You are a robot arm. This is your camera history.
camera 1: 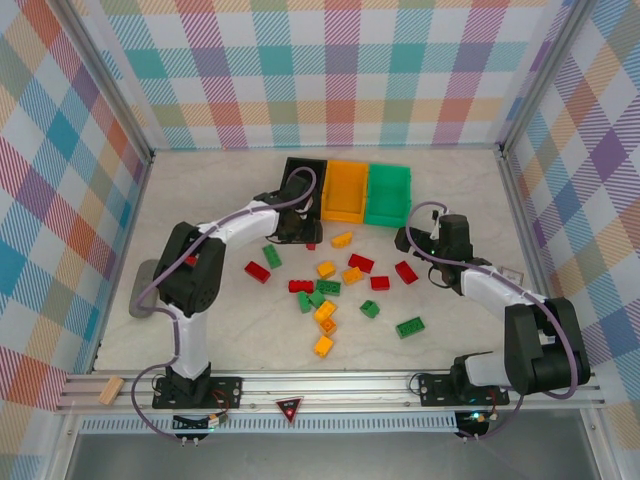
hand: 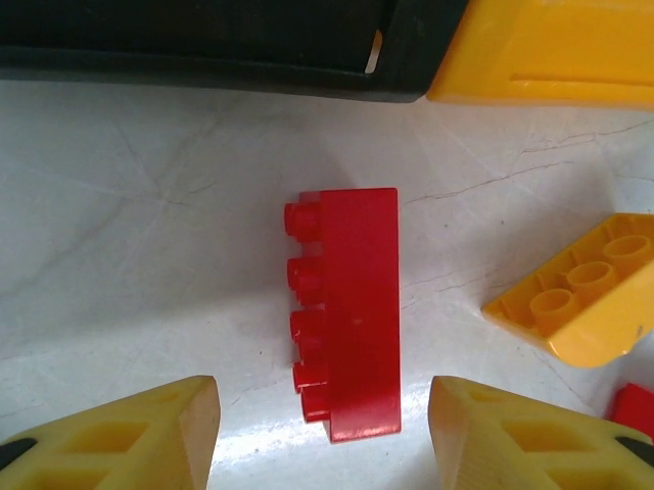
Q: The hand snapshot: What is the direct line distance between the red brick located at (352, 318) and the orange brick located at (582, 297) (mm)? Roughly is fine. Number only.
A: 77
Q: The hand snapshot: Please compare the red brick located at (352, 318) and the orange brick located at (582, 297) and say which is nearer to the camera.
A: red brick
